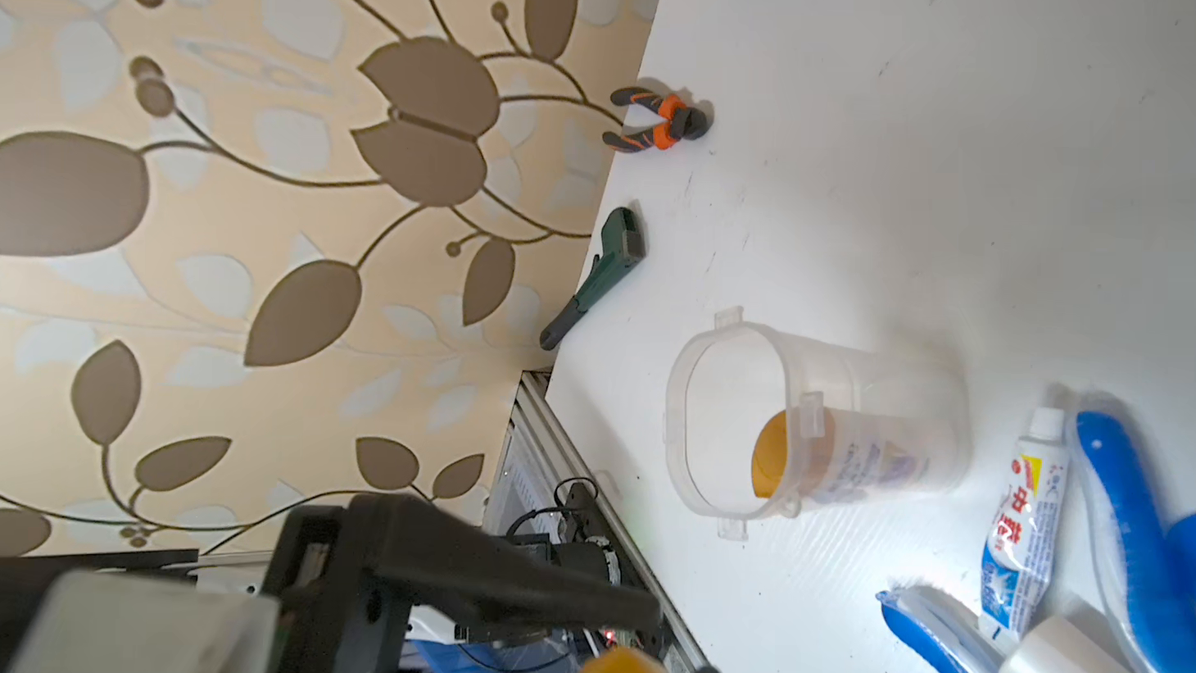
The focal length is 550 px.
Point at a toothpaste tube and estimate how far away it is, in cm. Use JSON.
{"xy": [1020, 547], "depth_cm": 24.8}
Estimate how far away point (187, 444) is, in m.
0.62
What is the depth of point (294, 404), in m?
0.65
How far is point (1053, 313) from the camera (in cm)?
24.2
